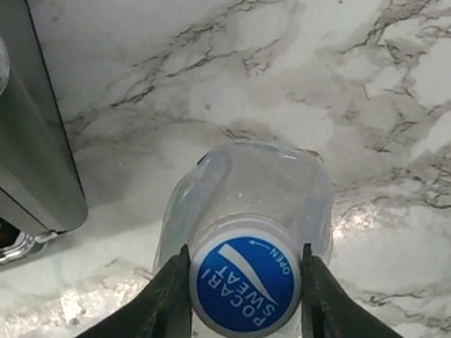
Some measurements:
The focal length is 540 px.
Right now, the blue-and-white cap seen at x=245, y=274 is 1.7 cm from the gripper tips.
